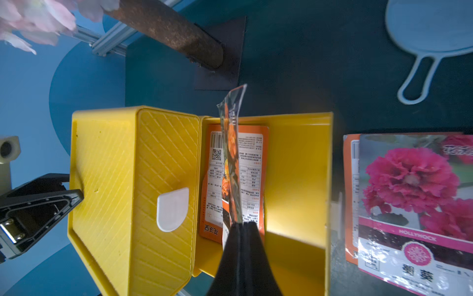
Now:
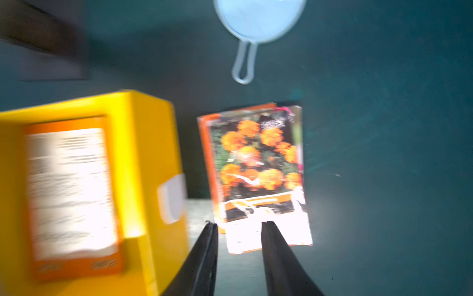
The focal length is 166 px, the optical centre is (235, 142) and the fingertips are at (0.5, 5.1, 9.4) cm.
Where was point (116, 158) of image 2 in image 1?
[270, 161]
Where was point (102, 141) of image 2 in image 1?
[260, 145]
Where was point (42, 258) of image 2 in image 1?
[209, 221]
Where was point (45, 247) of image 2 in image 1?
[212, 213]
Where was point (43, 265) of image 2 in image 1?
[208, 225]
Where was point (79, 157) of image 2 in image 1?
[244, 154]
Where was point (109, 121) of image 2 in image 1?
[269, 130]
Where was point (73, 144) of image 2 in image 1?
[241, 143]
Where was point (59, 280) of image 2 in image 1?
[213, 240]
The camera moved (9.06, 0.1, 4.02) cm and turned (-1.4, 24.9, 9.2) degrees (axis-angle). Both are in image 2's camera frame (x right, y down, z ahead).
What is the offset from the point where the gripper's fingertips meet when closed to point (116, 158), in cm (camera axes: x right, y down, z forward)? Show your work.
In image 1: (270, 161)
Lens distortion: small
With the camera's turn undone = (270, 161) rotated by (1.4, -24.9, -9.2) degrees = (199, 157)
Shift in x = 199 - 116 = 83 px
Pixels from centre = 199 - 235 = -36 px
Depth = (focal length * move right - pixels from centre * move ahead) / shift = (166 * 9.06 - (-36) * 4.02) / 83 = (1503.96 - (-144.72)) / 83 = 1648.68 / 83 = 19.9 cm
Right of the camera ~ -14.4 cm
Down from the camera ~ 1.8 cm
From the fingertips = (right, down, depth) - fingertips = (-14.4, 1.8, 19.9) - (0.5, 5.1, 9.4) = (-14.9, -3.3, 10.5) cm
If I closed now, would that point be between the fingertips? no
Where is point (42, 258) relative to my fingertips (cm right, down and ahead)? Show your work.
In image 1: (209, 221)
Lens distortion: small
With the camera's turn undone = (209, 221) rotated by (1.4, -24.9, -9.2) degrees = (141, 239)
Shift in x = 141 - 42 = 99 px
Pixels from centre = 141 - 235 = -94 px
Depth = (focal length * move right - pixels from centre * move ahead) / shift = (166 * 9.06 - (-94) * 4.02) / 99 = (1503.96 - (-377.88)) / 99 = 1881.84 / 99 = 19.0 cm
Right of the camera ~ -22.1 cm
Down from the camera ~ 12.5 cm
From the fingertips = (right, down, depth) - fingertips = (-22.1, 12.5, 19.0) - (0.5, 5.1, 9.4) = (-22.6, 7.4, 9.6) cm
If I closed now, would that point be between the fingertips? no
